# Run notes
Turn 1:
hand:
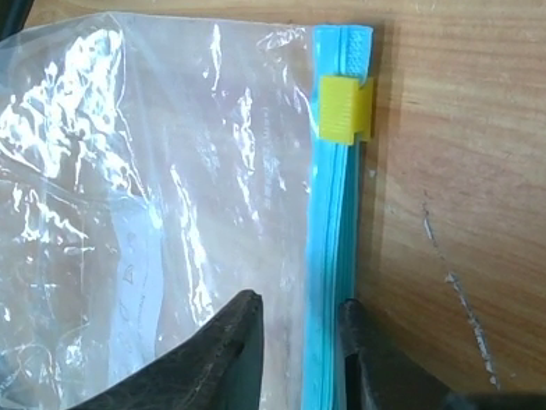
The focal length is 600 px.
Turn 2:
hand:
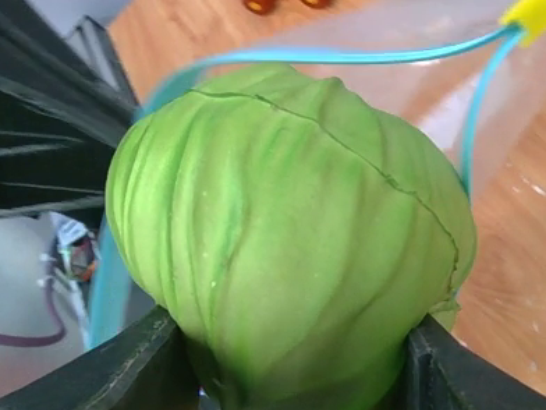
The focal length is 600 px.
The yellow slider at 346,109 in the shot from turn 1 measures 1.2 centimetres across.
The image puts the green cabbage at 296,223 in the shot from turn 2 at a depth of 10.6 centimetres.
